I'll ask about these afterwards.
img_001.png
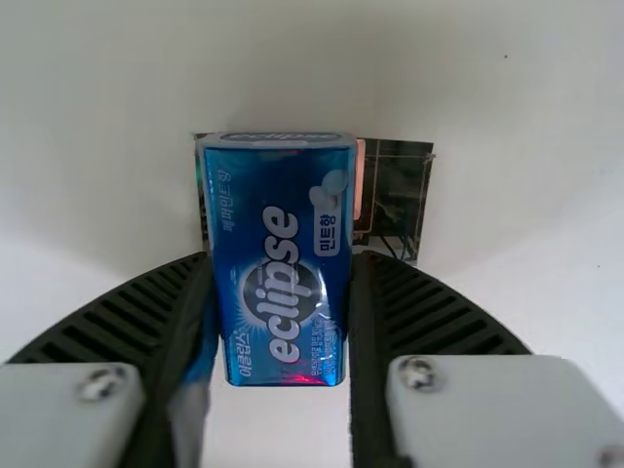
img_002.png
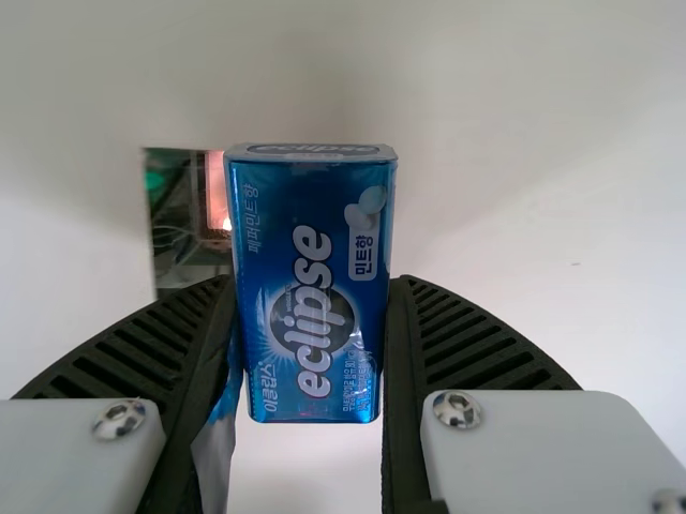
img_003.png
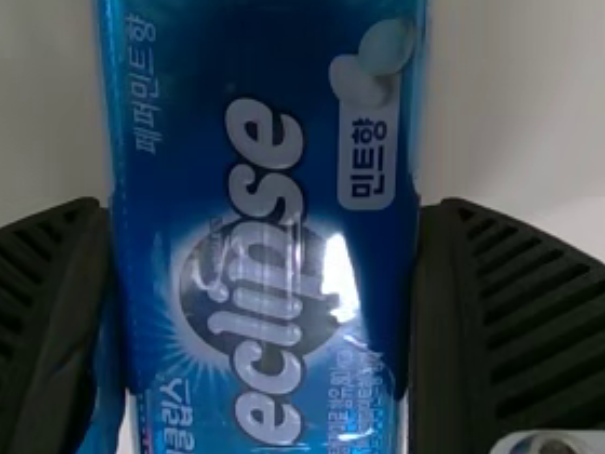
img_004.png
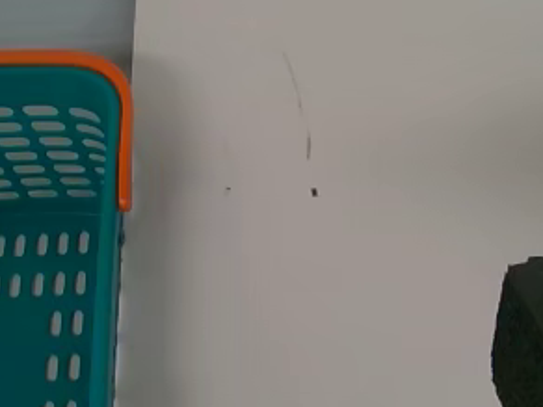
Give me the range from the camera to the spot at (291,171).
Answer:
49.8 cm
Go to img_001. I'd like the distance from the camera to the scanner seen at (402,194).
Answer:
11.5 cm
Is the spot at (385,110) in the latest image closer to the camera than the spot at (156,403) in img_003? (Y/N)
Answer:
N
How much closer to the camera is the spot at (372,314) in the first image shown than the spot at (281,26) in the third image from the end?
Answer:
3.1 cm
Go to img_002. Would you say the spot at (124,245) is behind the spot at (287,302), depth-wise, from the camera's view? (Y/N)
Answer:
Y
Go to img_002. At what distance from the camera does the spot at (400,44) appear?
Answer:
12.9 cm
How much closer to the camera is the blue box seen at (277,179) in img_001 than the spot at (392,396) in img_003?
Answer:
2.2 cm
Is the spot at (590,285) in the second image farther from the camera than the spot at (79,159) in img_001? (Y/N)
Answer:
Y
